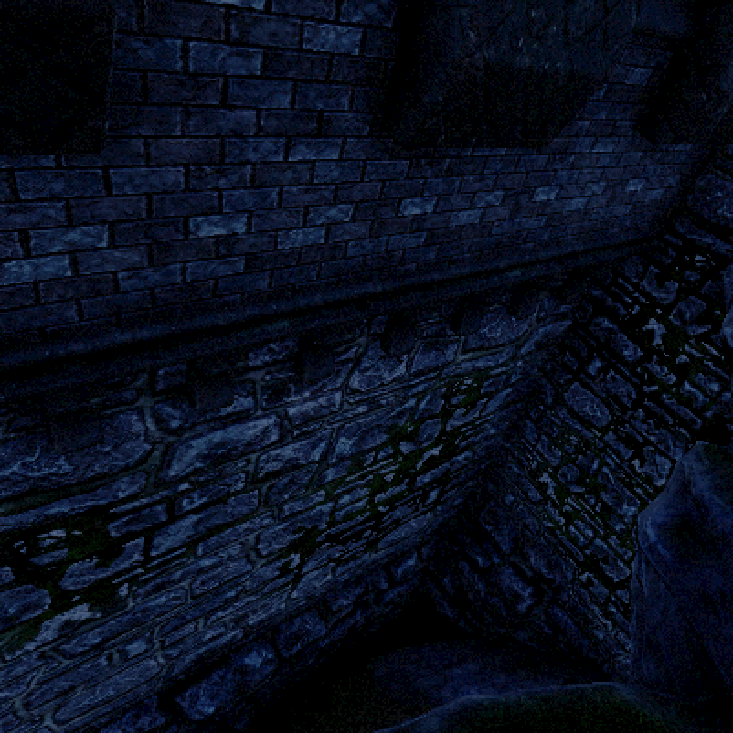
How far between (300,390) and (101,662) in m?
4.49

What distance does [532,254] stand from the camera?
5.64 meters

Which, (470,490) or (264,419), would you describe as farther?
(470,490)

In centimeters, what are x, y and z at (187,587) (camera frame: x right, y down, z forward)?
(-213, 273, 747)

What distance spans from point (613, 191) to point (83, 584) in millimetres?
6624

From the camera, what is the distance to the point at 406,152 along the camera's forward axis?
156 inches

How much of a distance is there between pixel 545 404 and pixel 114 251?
7.67 metres

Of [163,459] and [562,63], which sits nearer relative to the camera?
[562,63]

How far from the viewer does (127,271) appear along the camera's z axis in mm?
3475

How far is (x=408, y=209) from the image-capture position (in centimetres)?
433

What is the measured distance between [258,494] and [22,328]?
156 inches

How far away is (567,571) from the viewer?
1003cm

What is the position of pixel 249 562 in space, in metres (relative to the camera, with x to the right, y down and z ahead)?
(-1.48, 2.61, 7.97)

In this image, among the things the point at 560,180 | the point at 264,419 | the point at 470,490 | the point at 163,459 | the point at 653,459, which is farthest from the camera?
the point at 470,490

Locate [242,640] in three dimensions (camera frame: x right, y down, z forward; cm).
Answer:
(-195, 450, 979)

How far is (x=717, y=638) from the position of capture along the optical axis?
3508 millimetres

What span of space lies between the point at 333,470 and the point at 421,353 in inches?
77.3

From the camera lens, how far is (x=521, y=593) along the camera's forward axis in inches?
426

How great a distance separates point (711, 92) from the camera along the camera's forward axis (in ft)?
15.3

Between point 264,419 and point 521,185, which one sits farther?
point 264,419

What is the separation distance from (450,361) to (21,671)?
576 cm

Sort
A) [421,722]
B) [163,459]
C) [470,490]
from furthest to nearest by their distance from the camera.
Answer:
[470,490], [163,459], [421,722]

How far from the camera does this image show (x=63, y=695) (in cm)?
755
